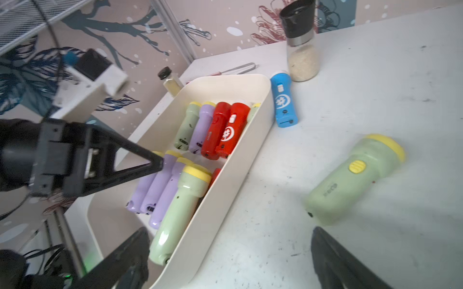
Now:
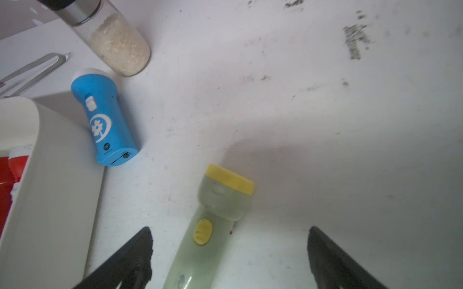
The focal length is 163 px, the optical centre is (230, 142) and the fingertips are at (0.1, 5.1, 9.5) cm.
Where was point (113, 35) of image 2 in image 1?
[308, 55]
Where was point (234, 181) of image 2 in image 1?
[392, 144]
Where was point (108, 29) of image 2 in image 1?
[306, 51]
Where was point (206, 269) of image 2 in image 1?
[354, 188]
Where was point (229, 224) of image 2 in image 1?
[375, 175]
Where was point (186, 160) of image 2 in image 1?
[333, 137]
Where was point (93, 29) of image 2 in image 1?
[293, 50]
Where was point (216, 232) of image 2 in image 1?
[367, 170]
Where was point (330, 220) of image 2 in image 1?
out of view
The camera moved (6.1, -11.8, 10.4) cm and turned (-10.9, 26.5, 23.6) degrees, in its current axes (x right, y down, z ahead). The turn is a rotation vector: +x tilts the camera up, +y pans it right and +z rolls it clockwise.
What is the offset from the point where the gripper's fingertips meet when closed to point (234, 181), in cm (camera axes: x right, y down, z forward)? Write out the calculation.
Match in image 1: (392, 144)
Lens distortion: small
With the camera's turn undone = (392, 144) rotated by (10.9, -26.5, -23.6) degrees = (274, 78)
Shift in y = 78 - 181 = -103 px
Pixels from centre = 78 - 142 = -64 px
Depth = (focal length × move down - pixels from centre × move ahead) / shift = (163 × (-11.8) - (-64) × 10.4) / (-103) = (-1923.4 - (-665.6)) / (-103) = -1257.8 / (-103) = 12.2 cm
Right of the camera ≈ 0.3 cm
Down from the camera ≈ 2.7 cm
From the fingertips = (right, down, depth) - fingertips = (0.3, 2.7, 12.2) - (0.1, 5.1, 9.5) = (0.2, -2.4, 2.7) cm
Between the fingers? no
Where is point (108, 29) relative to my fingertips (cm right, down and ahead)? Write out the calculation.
Match in image 1: (306, 51)
Lens distortion: small, but non-square pixels can throw off triangulation
Depth ≈ 19.0 cm
Right of the camera ≈ -14.3 cm
Down from the camera ≈ -12.4 cm
From the fingertips = (right, down, depth) - fingertips = (-14.3, -12.4, 19.0) - (0.1, 5.1, 9.5) = (-14.4, -17.5, 9.5) cm
Between the fingers? no
